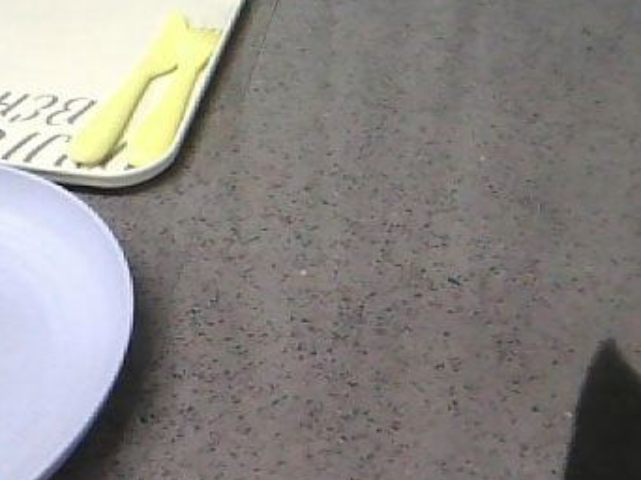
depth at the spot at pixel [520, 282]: 42 cm
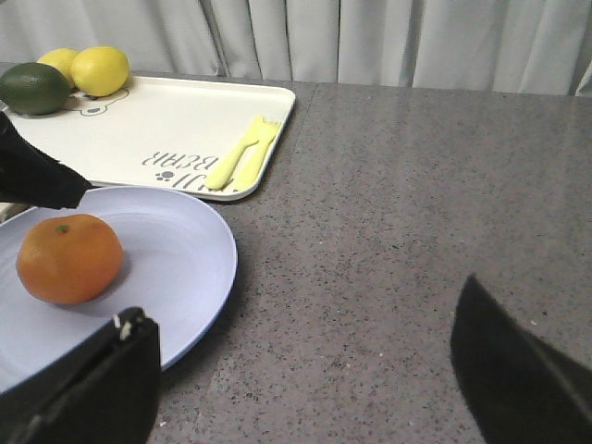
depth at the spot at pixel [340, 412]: 30 cm
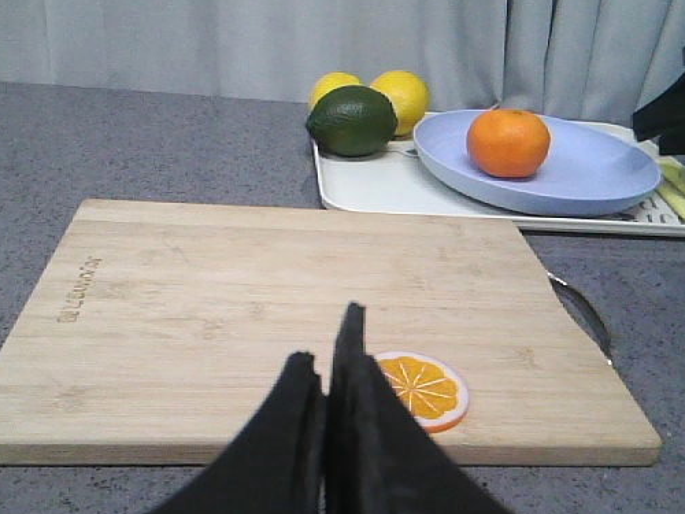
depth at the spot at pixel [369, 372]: 11 cm
